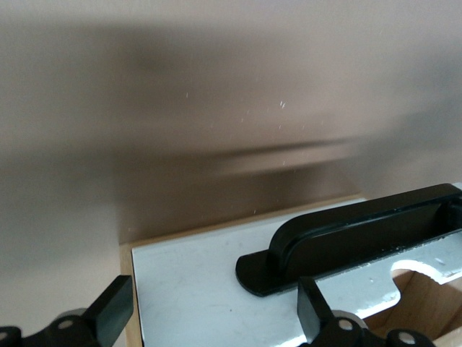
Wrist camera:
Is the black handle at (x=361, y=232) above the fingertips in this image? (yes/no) yes
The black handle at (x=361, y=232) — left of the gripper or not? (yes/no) no
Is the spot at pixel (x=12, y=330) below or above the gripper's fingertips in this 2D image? below
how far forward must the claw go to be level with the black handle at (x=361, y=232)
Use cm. 9.3 centimetres
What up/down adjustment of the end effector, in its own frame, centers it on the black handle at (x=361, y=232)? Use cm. up by 0.3 centimetres
